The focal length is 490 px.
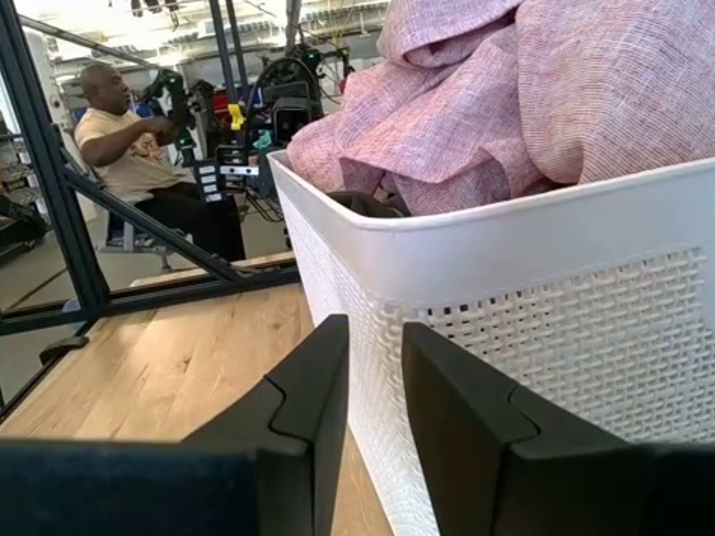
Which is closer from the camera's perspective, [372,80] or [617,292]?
[617,292]

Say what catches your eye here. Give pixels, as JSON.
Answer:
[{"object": "seated person", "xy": [129, 141]}]

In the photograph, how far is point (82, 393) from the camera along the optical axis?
0.52 metres

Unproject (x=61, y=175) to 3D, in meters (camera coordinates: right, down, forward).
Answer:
(-0.429, -0.134, 0.682)

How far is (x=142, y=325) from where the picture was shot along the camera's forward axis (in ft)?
2.27

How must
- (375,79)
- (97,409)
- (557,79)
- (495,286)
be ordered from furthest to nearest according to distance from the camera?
1. (97,409)
2. (375,79)
3. (557,79)
4. (495,286)

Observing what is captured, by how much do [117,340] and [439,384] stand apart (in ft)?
2.19

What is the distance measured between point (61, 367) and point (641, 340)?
2.138 feet

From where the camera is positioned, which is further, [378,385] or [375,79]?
[375,79]

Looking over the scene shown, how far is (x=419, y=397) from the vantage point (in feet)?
0.31

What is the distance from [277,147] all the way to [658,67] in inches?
17.86

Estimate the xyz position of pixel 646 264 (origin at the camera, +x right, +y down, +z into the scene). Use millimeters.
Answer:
(79, -1, 140)

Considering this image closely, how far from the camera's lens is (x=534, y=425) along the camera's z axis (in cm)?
6.4

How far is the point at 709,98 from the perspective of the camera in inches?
6.14

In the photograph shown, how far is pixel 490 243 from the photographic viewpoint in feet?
0.41

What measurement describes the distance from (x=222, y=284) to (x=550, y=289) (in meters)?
0.70

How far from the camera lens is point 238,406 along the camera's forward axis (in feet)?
0.22

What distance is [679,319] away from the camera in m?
0.15
